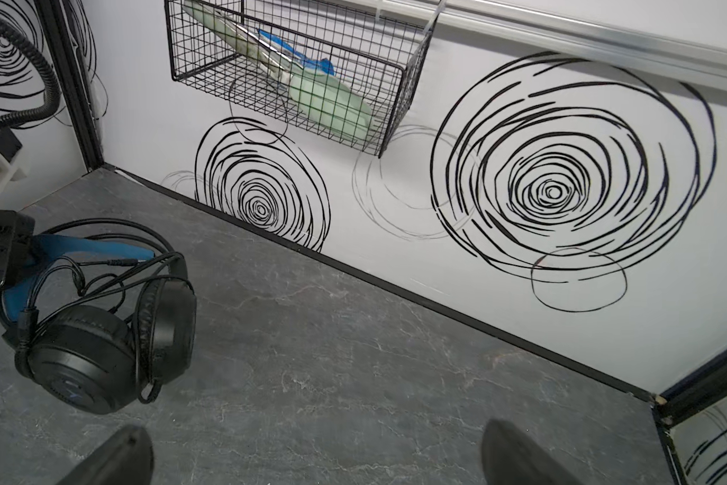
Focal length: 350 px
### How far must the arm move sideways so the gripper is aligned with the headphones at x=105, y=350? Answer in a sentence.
The TCP must translate sideways to align with the headphones at x=105, y=350, by 17.5 centimeters to the left.

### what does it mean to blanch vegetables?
boil briefly, then chill in ice water

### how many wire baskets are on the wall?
one

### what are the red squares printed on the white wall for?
The wall has no red squares, just black and grey swirling circles.

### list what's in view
headphones with cables, wire basket holding green and blue items, circle-patterned wall, grey surface, gripper fingers

